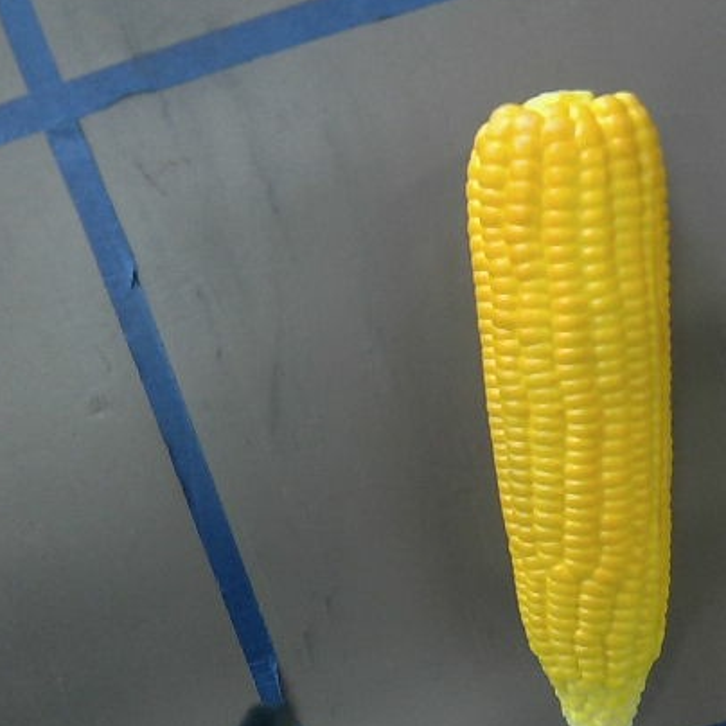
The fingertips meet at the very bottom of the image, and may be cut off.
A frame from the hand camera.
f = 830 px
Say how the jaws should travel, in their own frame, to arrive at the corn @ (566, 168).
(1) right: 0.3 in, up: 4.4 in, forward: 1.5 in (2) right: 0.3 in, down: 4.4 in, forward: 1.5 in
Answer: 1
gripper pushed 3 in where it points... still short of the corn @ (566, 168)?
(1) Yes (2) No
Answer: 2
